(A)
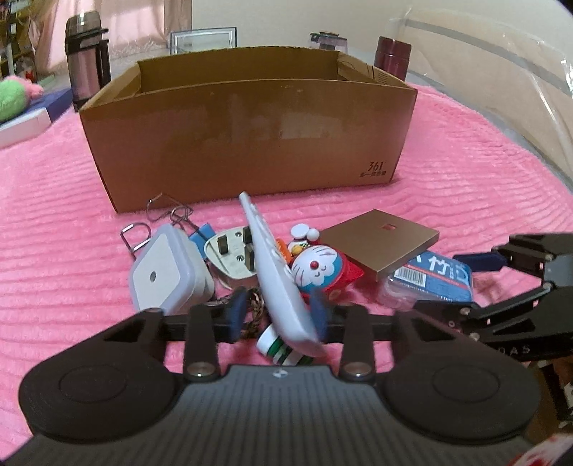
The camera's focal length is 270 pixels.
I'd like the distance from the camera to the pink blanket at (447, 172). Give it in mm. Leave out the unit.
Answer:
372
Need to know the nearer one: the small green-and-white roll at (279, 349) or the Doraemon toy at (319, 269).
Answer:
small green-and-white roll
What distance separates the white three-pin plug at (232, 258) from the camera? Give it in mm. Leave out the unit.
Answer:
205
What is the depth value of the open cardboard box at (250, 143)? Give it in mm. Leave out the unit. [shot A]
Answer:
240
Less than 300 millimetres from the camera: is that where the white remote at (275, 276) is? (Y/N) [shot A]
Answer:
Y
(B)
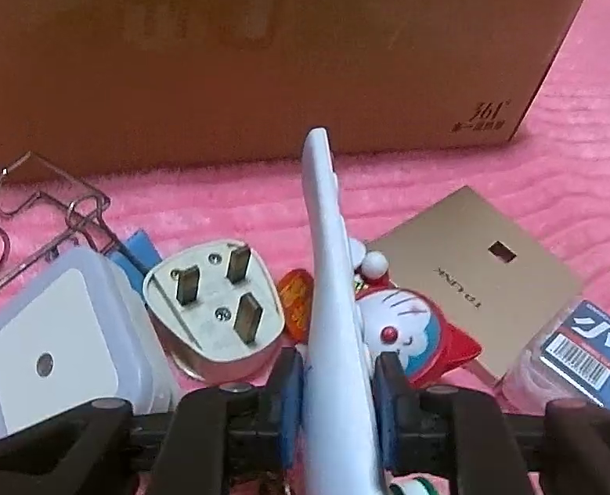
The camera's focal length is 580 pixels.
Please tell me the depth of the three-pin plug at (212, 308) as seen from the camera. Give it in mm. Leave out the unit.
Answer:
210
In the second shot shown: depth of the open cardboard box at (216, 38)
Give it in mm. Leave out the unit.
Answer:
224
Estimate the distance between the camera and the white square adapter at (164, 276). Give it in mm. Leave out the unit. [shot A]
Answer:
161
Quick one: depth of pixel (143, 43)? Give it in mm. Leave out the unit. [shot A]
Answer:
1480
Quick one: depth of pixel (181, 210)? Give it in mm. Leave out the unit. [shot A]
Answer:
268
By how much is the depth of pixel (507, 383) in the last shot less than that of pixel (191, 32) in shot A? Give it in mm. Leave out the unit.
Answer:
440
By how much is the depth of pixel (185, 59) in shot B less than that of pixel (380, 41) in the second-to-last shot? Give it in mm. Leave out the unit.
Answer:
421
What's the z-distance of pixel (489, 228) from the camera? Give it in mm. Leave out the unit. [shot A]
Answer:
282
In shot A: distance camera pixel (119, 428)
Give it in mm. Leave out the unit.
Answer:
35
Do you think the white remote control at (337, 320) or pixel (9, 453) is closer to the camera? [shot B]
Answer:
pixel (9, 453)
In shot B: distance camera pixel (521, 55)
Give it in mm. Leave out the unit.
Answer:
287
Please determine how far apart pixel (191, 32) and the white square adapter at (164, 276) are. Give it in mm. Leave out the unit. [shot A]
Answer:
857
